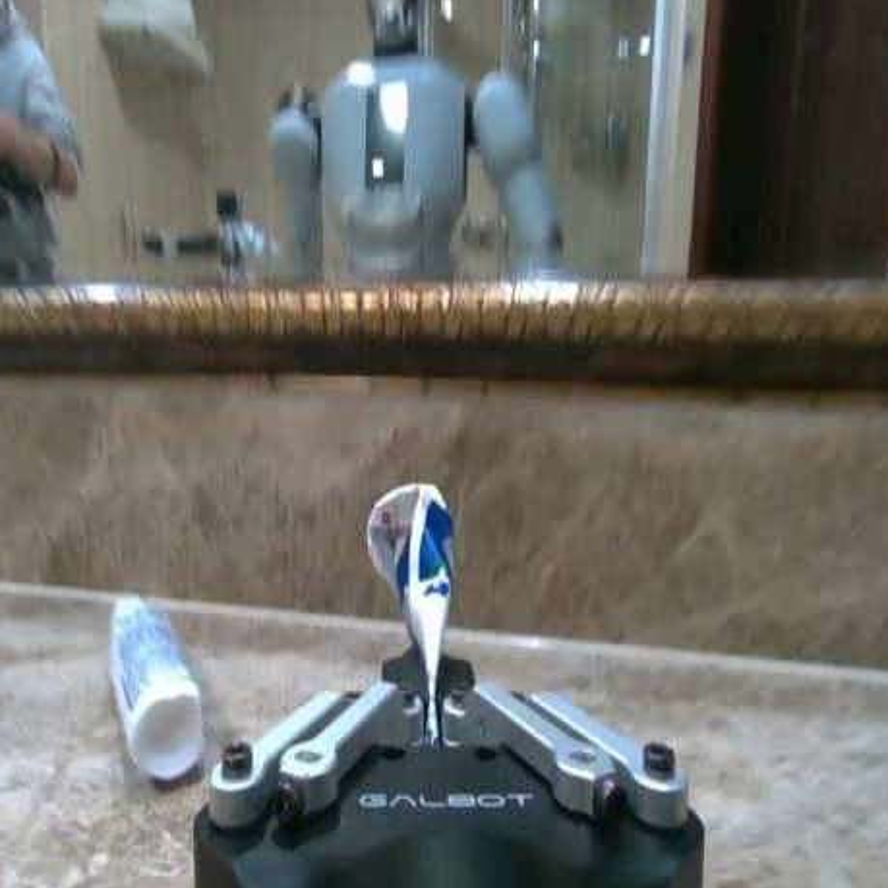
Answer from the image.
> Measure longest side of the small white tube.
Roughly 9.9 cm
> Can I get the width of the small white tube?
Roughly 3.9 cm
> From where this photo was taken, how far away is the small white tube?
Roughly 29.0 cm
